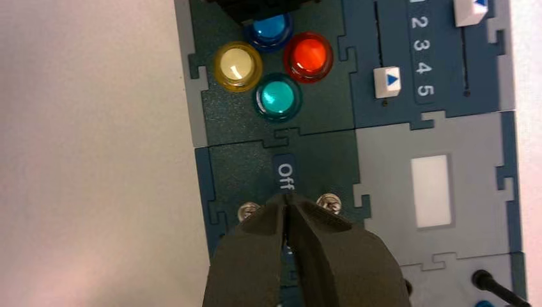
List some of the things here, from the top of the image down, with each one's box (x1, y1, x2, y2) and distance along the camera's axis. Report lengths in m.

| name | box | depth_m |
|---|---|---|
| puzzle-edged task board | [175, 0, 525, 307] | 0.182 |
| red push button | [283, 32, 333, 83] | 0.171 |
| yellow push button | [215, 42, 263, 92] | 0.172 |
| green push button | [254, 74, 302, 121] | 0.173 |

